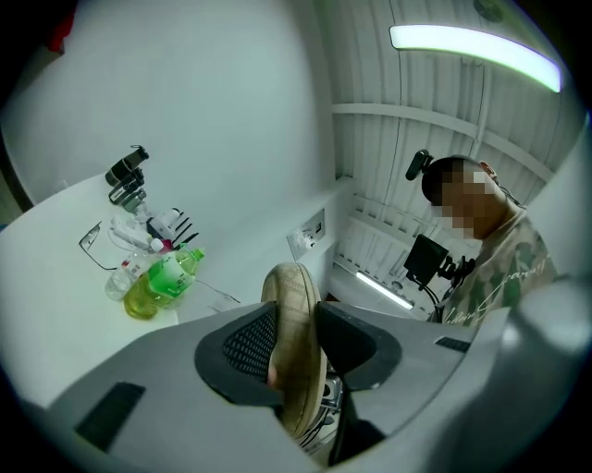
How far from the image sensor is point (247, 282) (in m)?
1.307

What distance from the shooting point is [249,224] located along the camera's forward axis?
1.186 metres

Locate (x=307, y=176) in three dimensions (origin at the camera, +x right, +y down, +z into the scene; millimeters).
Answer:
(137, -630, 1436)

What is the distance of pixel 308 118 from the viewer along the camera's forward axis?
3.621ft

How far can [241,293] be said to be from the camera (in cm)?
132.0

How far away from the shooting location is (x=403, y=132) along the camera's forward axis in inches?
39.02

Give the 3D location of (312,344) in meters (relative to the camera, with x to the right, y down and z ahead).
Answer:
(0.012, 0.076, 0.084)

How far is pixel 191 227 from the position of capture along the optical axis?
0.866 metres

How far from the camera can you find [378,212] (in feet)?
6.171

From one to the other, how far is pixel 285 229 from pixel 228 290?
2.615 feet

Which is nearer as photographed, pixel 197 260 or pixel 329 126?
pixel 197 260

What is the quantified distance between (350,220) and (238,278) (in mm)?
1892

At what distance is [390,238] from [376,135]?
4.497ft

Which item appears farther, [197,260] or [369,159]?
[369,159]

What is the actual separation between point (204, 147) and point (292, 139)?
0.745 m

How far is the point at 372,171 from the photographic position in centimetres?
155.7

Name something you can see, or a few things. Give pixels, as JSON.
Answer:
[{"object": "ceiling light", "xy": [472, 46]}]

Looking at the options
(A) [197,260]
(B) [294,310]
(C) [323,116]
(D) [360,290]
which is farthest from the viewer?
(D) [360,290]
